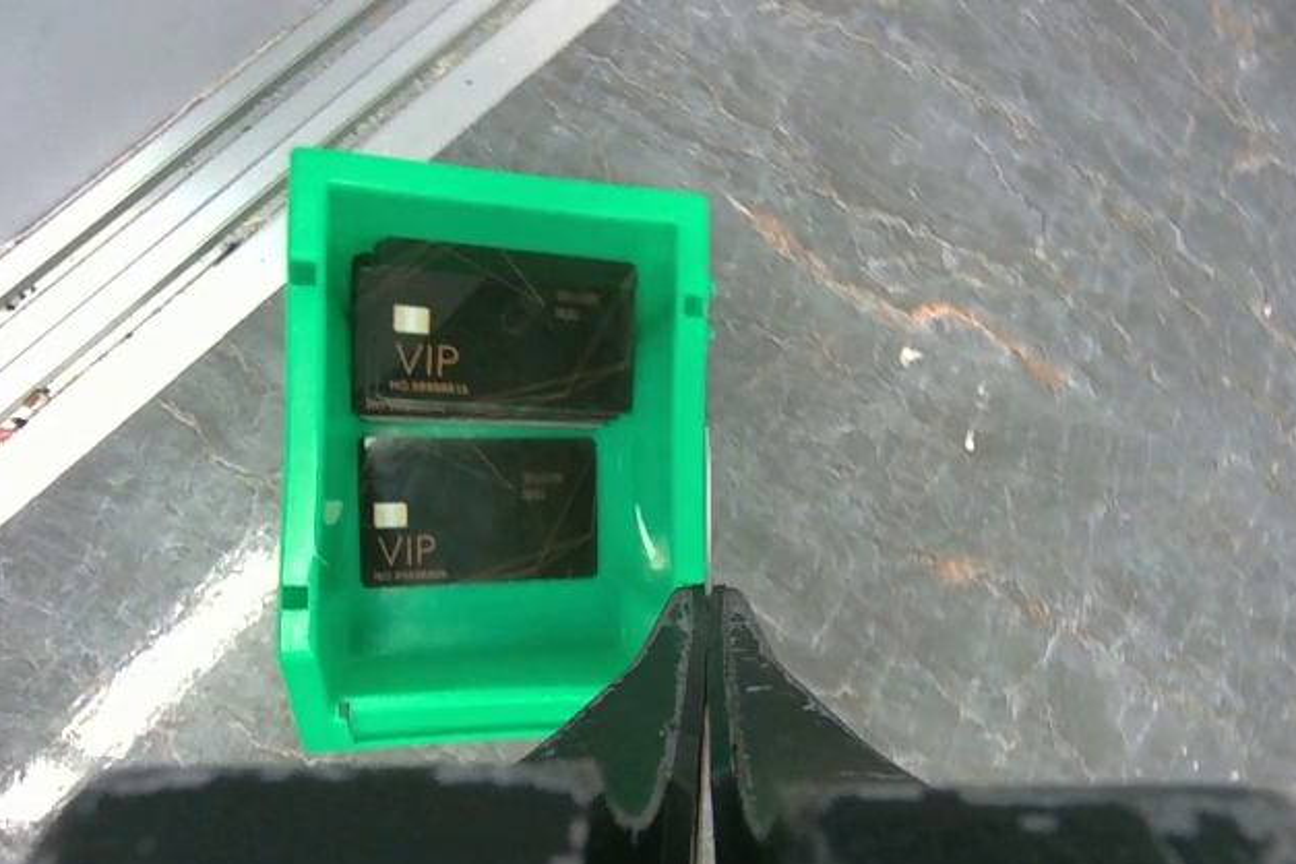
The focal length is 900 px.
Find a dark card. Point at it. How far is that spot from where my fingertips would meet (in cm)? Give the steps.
Where the fingertips would meet: at (709, 610), depth ≈ 14.9 cm
Dark card: at (478, 507), depth ≈ 32.8 cm
Ahead = object depth - fingertip depth = 32.8 - 14.9 = 17.9 cm
Right of the fingertips ≈ -8.7 cm
Down from the fingertips ≈ -1.6 cm
Total distance = sqrt(ahead^2 + right^2 + down^2) = sqrt(17.9^2 + (-8.7)^2 + (-1.6)^2) = 20.0 cm
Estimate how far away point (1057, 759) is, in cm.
41.0
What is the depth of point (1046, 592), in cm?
40.8
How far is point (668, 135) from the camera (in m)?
0.353
